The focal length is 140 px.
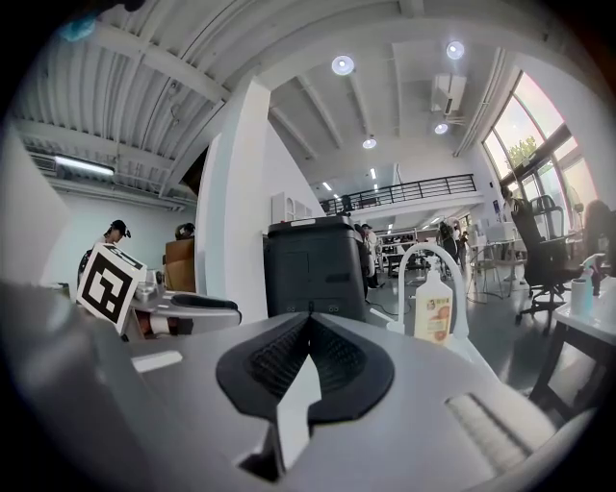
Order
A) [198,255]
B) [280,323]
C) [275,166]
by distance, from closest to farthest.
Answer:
[280,323], [198,255], [275,166]

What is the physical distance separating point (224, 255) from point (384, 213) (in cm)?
568.7

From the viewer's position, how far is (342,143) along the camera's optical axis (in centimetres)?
526.8

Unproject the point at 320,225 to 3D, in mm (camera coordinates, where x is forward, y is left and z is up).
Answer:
(726, -47, 84)

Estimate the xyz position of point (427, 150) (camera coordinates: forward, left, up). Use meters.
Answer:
(4.171, -4.569, 3.585)

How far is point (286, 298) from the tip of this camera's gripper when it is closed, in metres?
0.730

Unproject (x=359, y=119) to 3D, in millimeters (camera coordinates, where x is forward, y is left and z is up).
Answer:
(4216, -1779, 4478)

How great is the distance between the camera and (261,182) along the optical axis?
2.712 ft

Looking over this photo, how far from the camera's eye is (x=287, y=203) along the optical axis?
7.492 feet

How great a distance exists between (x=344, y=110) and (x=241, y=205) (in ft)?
18.661

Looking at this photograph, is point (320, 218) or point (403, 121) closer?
point (320, 218)

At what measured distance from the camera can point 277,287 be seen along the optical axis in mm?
795

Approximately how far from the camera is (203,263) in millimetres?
1268

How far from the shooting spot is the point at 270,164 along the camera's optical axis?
2.338 metres

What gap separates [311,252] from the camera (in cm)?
77.1

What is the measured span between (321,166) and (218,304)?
21.942 ft

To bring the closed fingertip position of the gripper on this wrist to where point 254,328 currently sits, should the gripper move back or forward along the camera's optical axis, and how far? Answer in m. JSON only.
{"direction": "back", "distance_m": 0.030}

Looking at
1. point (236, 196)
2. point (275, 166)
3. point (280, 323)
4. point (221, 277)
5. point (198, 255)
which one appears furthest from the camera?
point (275, 166)

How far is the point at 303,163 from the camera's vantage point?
6128mm

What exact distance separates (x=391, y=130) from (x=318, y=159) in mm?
3259

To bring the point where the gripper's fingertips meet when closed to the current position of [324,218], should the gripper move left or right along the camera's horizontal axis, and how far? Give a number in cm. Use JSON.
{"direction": "right", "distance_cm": 7.9}

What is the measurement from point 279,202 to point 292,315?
2.266 metres

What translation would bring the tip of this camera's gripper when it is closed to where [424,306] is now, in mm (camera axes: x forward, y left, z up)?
(211, -319, -123)

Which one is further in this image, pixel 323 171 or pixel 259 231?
pixel 323 171

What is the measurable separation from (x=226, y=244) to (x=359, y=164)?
20.155ft

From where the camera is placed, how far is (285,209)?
2.179 m

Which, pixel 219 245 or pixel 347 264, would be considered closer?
pixel 219 245
